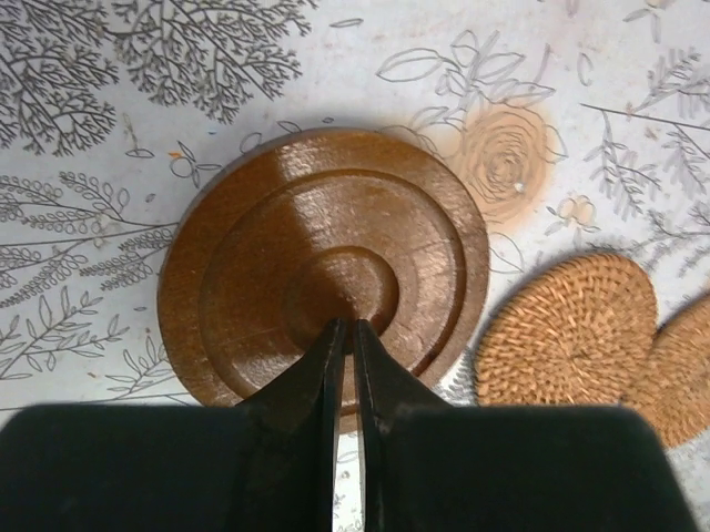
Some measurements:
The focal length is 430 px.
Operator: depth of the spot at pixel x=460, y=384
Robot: 19 centimeters
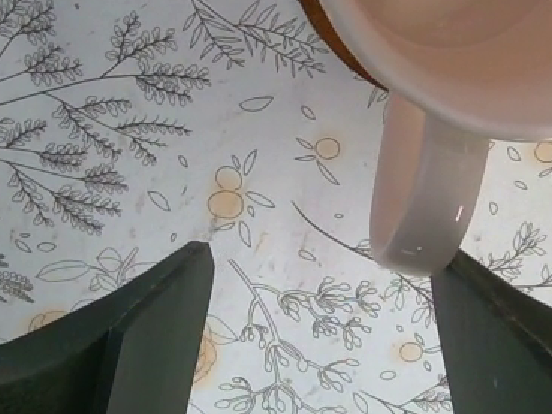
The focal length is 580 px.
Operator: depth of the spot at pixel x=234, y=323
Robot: 23 centimeters
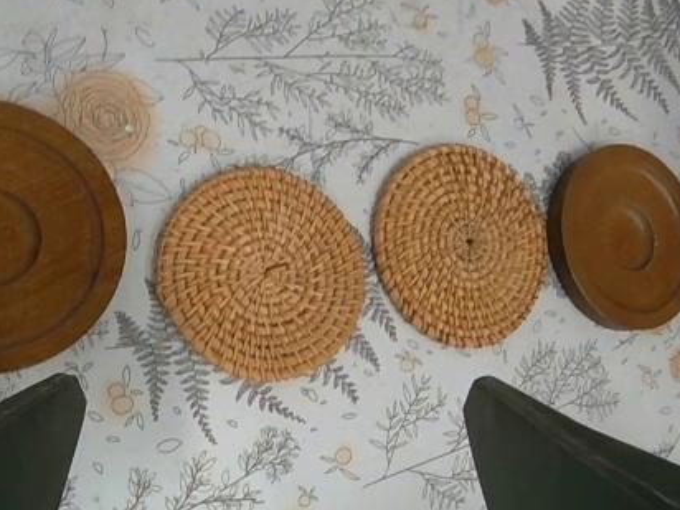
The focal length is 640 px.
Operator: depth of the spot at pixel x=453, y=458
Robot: 32 centimeters
